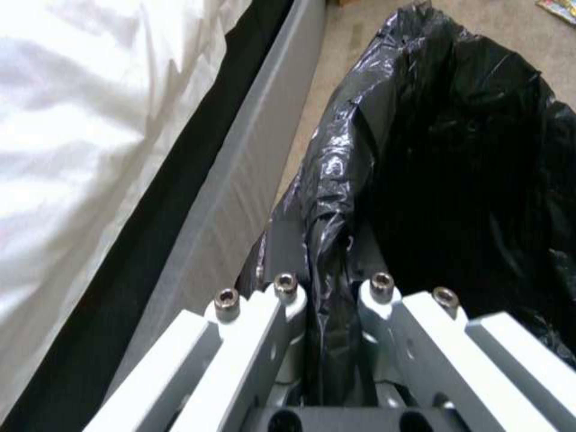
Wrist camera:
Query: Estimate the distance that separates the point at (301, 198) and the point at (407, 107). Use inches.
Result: 2.6 in
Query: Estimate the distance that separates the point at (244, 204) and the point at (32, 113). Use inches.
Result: 14.8 in
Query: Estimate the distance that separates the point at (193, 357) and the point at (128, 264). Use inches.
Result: 14.1 in
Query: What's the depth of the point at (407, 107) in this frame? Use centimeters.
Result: 14.2 cm
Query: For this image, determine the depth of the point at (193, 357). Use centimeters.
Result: 7.6 cm
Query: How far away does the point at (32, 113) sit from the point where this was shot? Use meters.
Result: 0.262 m
